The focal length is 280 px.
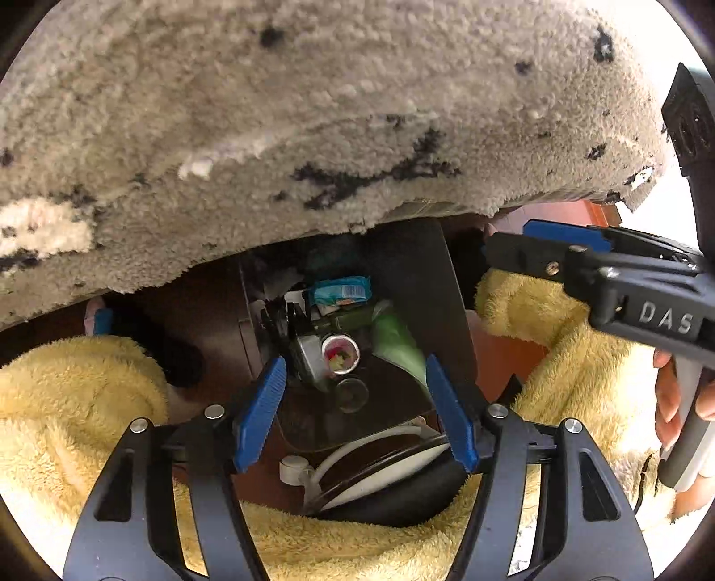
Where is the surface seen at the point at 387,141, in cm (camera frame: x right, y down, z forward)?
(1.3, -6.4, 10.9)

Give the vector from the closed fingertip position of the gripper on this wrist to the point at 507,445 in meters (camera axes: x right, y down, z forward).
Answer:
(0.040, 0.008, -0.073)

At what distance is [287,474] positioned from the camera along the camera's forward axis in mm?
355

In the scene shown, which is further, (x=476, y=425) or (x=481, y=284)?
(x=481, y=284)

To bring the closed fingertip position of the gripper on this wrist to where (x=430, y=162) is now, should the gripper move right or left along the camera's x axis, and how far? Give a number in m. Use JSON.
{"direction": "right", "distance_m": 0.039}

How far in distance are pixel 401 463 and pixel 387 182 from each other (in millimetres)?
283

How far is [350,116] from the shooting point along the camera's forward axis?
0.289 ft

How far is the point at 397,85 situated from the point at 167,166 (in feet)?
0.287

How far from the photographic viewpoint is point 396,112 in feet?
0.302

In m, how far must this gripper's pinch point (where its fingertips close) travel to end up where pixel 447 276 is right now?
0.175

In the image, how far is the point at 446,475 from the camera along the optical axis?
0.784ft

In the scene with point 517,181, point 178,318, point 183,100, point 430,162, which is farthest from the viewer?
point 178,318

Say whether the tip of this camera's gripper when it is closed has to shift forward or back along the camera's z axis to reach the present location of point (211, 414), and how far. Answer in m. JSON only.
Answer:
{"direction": "back", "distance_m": 0.060}

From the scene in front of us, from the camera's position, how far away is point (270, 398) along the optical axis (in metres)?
0.091

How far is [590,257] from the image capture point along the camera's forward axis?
7.3 cm

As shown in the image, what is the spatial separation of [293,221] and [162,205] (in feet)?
0.263

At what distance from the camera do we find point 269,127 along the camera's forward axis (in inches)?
3.18

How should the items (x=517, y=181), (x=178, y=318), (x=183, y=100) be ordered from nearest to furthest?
(x=183, y=100)
(x=517, y=181)
(x=178, y=318)

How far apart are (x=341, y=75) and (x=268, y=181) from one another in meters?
0.058

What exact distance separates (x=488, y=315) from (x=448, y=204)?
0.240m

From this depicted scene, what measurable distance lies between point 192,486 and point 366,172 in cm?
14.3

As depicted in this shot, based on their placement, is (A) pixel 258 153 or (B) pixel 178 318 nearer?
(A) pixel 258 153

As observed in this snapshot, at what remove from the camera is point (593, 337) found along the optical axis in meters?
0.222

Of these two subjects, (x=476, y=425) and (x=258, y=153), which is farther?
(x=258, y=153)

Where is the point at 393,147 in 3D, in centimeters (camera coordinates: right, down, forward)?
(1.6, -6.5, 11.5)

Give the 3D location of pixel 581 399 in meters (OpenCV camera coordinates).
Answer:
(0.231, 0.116, 0.197)

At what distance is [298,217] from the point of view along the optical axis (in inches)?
6.07
